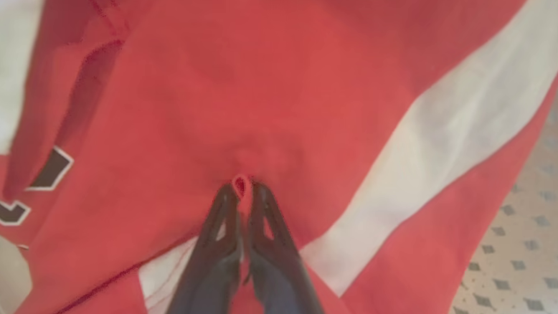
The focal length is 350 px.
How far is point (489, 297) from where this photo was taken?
0.172 metres

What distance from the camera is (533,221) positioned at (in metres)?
0.165

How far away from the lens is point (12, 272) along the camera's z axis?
14.9 centimetres

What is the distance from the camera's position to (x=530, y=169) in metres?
0.163

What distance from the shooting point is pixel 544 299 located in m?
0.157

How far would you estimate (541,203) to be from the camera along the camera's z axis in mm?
162

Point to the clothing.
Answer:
(301, 61)
